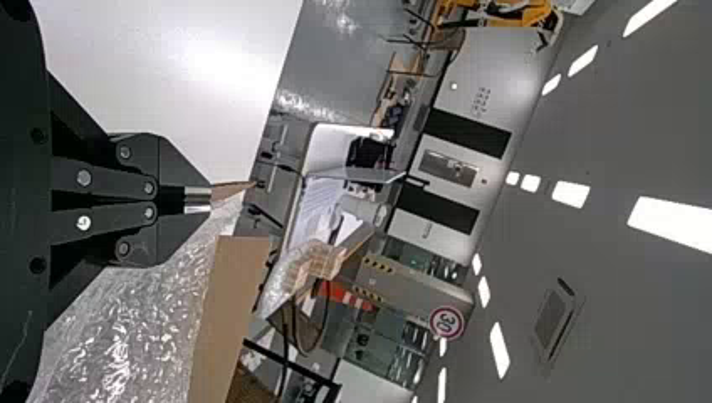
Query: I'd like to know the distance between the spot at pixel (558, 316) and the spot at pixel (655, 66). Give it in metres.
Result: 2.786 m
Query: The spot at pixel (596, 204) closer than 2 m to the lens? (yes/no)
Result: no
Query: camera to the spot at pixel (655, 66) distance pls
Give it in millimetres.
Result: 3721 mm
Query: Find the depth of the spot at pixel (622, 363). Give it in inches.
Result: 102.2 in
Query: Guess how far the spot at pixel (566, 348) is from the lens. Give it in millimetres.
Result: 3414 mm
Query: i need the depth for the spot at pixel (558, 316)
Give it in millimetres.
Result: 3789 mm
